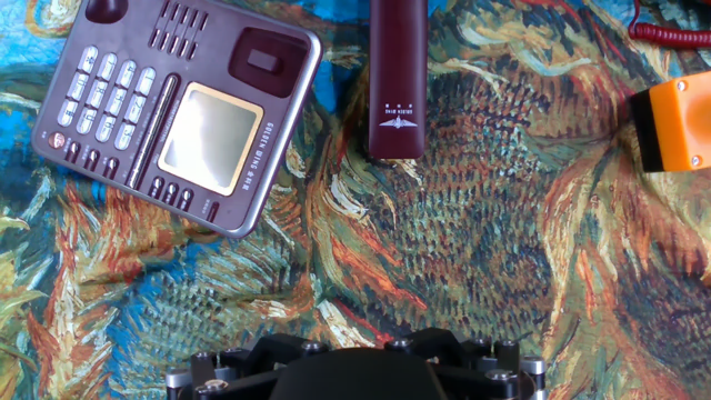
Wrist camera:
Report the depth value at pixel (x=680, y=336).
0.45 m
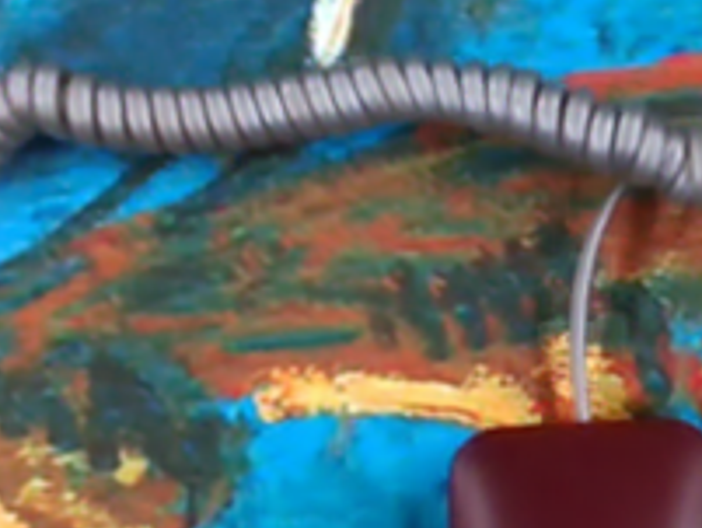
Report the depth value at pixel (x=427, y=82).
0.29 m
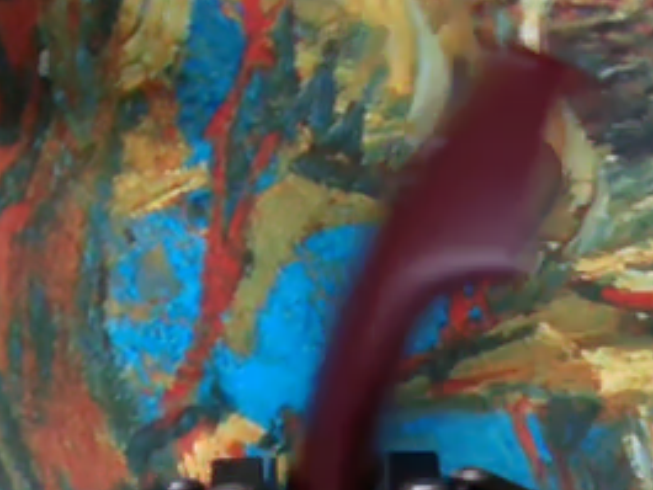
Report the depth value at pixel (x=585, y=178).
0.28 m
